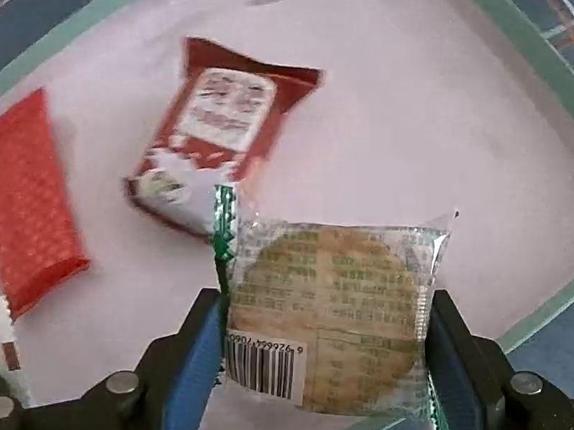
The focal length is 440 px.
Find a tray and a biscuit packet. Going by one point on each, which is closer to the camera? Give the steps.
Tray: at (443, 103), depth ≈ 19.0 cm
Biscuit packet: at (329, 306), depth ≈ 10.3 cm
Compare the depths: 10.3 < 19.0
Answer: biscuit packet
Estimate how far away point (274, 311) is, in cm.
10.5
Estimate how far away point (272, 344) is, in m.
0.103
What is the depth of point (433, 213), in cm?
17.6
